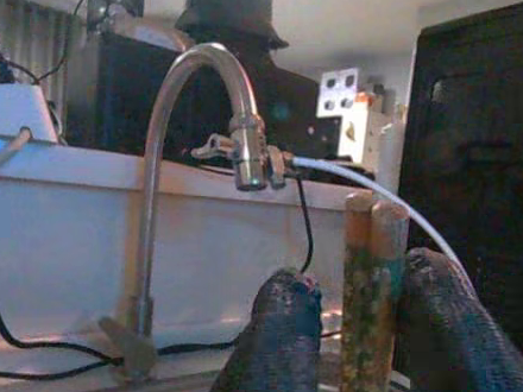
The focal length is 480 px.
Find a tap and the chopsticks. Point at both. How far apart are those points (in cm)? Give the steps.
Tap: pixel (247, 156), depth ≈ 34.0 cm
Chopsticks: pixel (365, 353), depth ≈ 10.5 cm
Offset across the image ≈ 11.1 cm
Depth offset = 34.0 - 10.5 = 23.5 cm
Total distance = sqrt(offset across the image^2 + depth offset^2) = sqrt(11.1^2 + 23.5^2) = 26.0 cm
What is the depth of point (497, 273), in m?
0.524
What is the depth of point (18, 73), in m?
0.417
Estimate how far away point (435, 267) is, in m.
0.096
